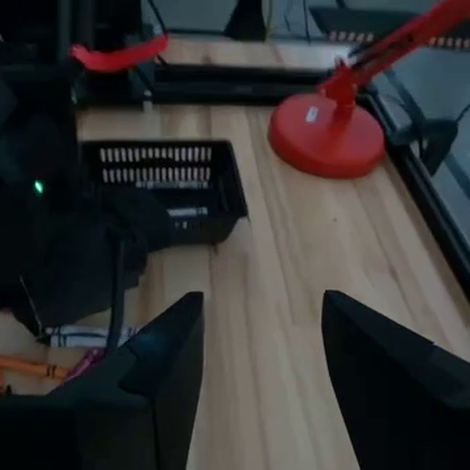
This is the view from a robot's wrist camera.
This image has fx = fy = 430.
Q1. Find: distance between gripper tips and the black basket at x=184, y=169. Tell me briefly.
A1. Approximately 37.1 centimetres.

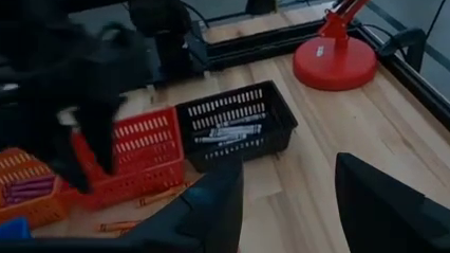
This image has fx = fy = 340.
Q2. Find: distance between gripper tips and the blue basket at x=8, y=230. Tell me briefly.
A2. Approximately 40.1 centimetres.

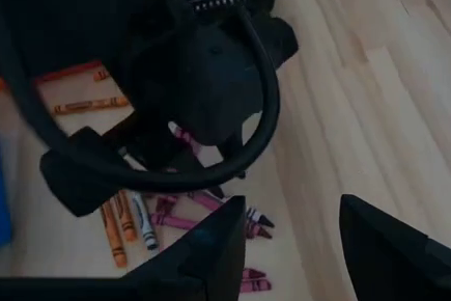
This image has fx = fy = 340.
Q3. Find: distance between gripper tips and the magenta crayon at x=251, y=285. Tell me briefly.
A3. Approximately 17.9 centimetres.

